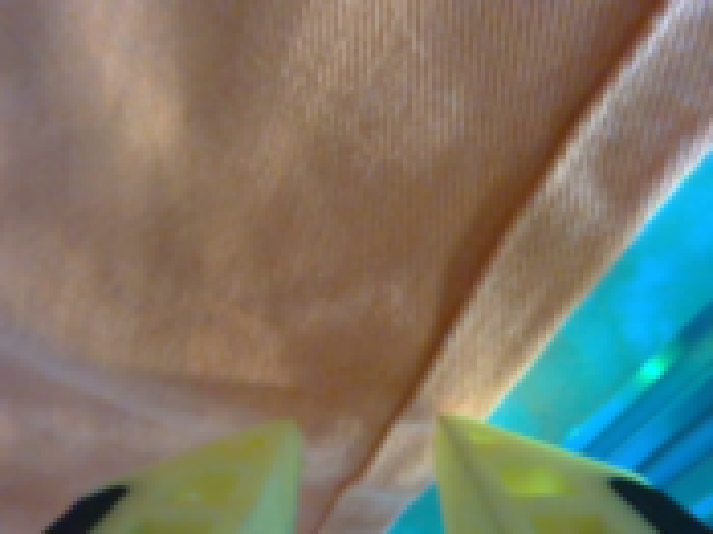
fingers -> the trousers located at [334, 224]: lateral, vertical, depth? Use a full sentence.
The TCP reaches the trousers located at [334, 224] after a tool-frame translation of 0.7cm to the left, 4.3cm up and 1.4cm forward.
